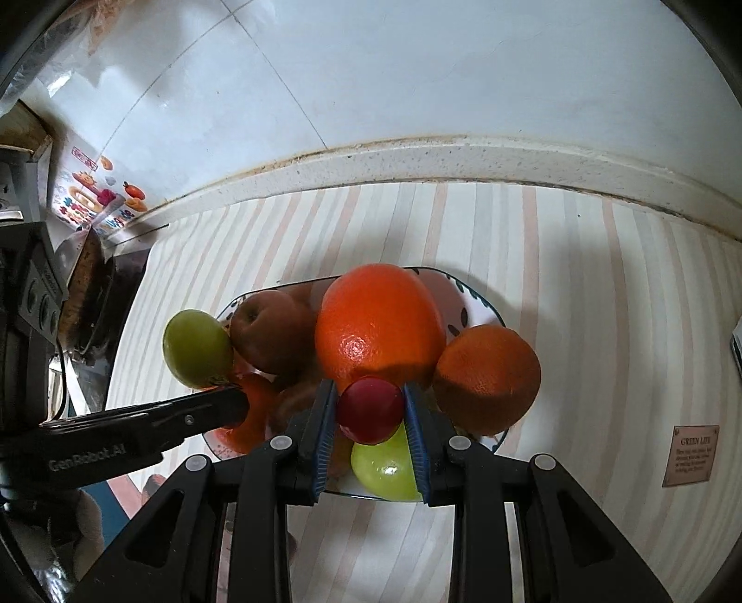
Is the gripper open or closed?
Closed around an object
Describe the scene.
A plate of assorted fruit sits on a striped surface beside a pale wall. Black robot gripper parts reach in from the bottom, with a round red item between the fingertips. Another black arm marked GenRobot.AI extends from the left.
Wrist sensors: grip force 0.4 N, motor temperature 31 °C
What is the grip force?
0.4 N
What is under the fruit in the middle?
A plate with a dark rim
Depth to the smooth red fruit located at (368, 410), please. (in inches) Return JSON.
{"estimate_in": 4.3}
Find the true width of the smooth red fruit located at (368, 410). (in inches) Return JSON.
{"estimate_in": 1.1}
